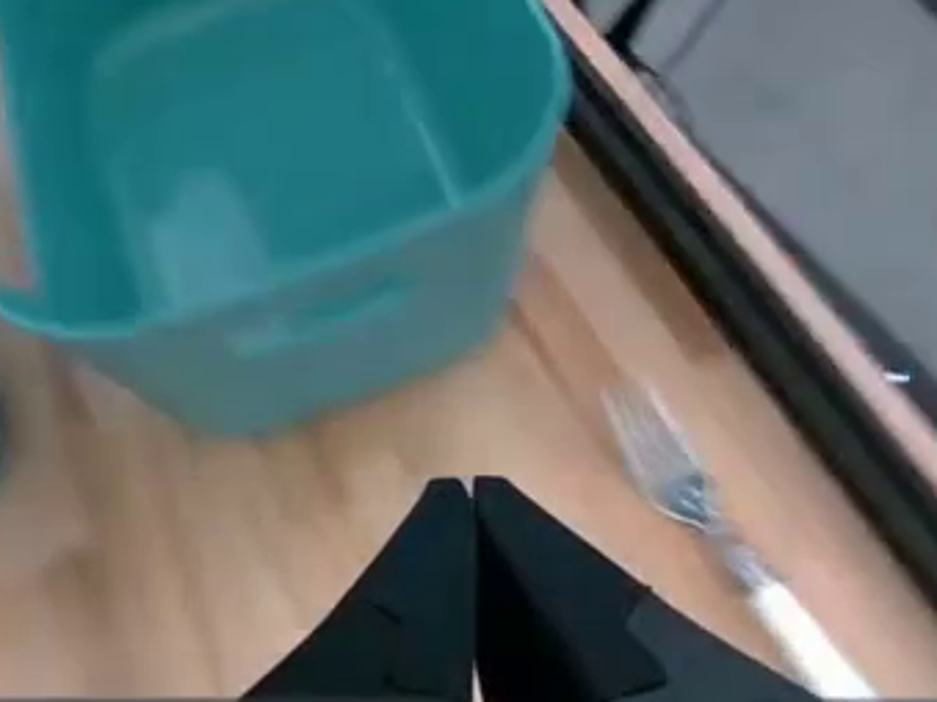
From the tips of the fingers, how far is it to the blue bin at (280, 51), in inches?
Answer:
14.9
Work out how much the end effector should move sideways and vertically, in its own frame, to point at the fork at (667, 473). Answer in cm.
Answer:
8.8 right, 9.8 down
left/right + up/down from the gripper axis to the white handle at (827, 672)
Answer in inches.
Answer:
5.0 right, 5.5 down
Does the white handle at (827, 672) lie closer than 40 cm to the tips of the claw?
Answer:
Yep.
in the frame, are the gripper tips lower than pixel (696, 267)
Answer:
Yep.
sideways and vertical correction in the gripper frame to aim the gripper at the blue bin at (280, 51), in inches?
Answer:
2.7 left, 1.6 up
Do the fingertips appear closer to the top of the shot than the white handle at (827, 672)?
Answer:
Yep.
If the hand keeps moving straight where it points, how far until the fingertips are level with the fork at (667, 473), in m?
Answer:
0.193
